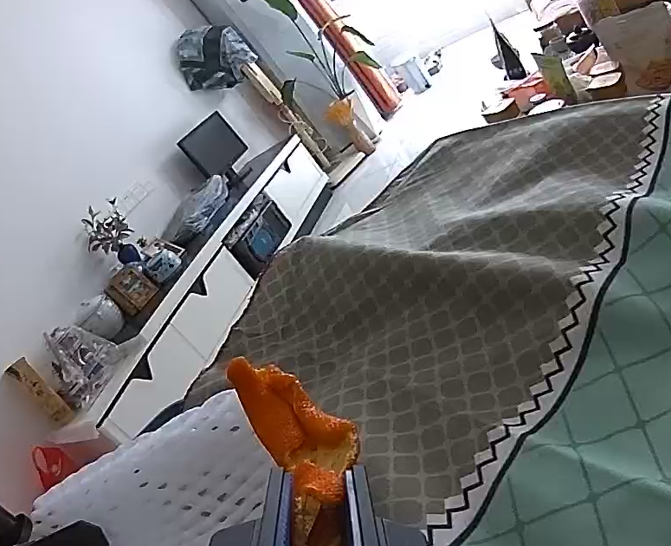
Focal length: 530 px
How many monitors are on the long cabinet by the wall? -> Just one.
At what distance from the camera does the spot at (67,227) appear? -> 2.00 m
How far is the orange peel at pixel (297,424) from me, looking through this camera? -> 0.16 m
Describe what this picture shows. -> A gripper holds a piece of orange peel in front of a cloth-covered surface, with a long white cabinet holding a monitor and various items along the wall of a bright room.
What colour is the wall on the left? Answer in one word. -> White
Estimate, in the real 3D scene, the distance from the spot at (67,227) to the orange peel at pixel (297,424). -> 2.15 m
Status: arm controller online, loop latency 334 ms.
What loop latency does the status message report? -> The reported loop latency is 334 ms.
